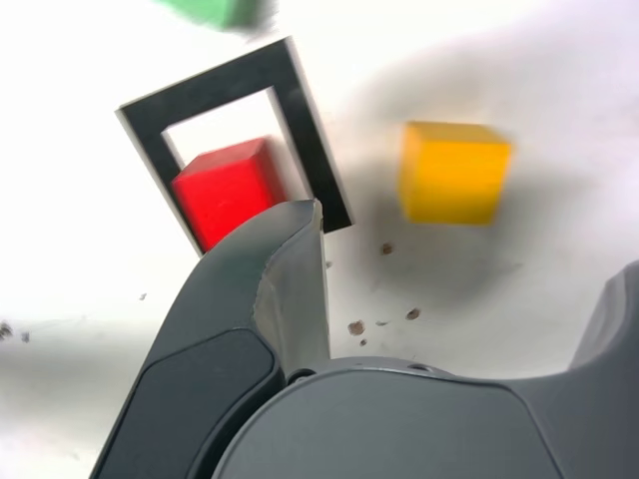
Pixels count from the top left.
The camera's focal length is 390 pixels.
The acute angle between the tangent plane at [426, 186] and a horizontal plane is 4°.
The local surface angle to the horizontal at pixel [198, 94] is 0°.
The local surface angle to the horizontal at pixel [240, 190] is 1°.
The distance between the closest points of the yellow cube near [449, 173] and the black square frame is 3.1 centimeters.
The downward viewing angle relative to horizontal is 62°.
